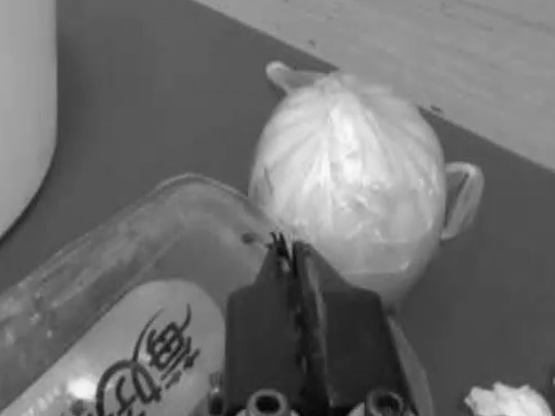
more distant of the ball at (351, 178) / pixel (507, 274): pixel (507, 274)
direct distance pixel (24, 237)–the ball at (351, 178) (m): 0.142
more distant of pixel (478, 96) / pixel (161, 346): pixel (478, 96)
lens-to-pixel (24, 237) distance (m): 0.228
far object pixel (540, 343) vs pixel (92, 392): pixel (540, 343)
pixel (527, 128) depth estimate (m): 0.315
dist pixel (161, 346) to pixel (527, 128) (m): 0.249
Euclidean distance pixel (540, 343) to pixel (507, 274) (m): 0.029
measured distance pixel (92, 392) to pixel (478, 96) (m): 0.275
